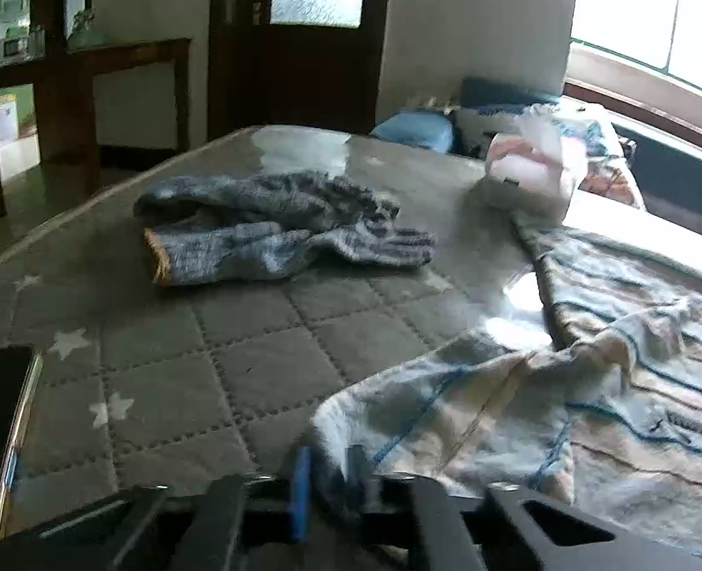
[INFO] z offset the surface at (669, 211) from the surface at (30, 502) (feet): 5
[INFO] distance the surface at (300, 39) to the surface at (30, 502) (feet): 8
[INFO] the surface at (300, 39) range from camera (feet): 7
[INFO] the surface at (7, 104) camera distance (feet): 10
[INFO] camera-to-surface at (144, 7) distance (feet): 7
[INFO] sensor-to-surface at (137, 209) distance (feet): 1
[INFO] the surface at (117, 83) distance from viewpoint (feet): 8
